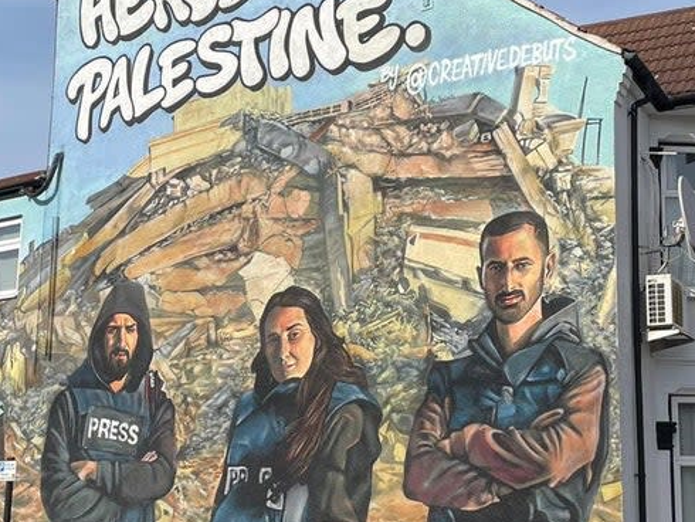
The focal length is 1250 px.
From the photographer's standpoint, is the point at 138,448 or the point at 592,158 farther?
the point at 138,448

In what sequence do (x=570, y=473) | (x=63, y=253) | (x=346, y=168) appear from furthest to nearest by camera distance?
(x=63, y=253), (x=346, y=168), (x=570, y=473)

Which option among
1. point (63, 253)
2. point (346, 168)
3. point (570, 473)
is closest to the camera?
point (570, 473)

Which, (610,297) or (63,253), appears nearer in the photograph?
(610,297)

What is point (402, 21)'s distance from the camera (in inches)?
615

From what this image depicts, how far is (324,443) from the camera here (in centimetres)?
1515

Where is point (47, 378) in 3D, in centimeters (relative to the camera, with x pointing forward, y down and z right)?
(1843, 172, -438)

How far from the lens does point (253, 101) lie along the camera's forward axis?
1689 cm

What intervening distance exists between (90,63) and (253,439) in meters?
6.67

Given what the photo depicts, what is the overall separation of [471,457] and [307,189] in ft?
13.9

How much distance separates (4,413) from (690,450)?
10195 mm

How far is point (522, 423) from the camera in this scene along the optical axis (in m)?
13.7

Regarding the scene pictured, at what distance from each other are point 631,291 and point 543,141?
200 centimetres

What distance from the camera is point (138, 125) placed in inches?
714

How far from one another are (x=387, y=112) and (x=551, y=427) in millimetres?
4492

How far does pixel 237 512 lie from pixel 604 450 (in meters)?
5.06

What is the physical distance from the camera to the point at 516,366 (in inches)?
546

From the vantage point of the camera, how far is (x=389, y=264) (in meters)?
15.1

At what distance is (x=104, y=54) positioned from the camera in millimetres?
18849

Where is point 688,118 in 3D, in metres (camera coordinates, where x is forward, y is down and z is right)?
(15.70, -1.81, 4.33)

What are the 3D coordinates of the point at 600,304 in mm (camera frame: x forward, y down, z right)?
(13493, 472, 2771)

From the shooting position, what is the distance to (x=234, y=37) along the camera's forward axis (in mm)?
17317

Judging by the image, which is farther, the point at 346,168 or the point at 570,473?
the point at 346,168
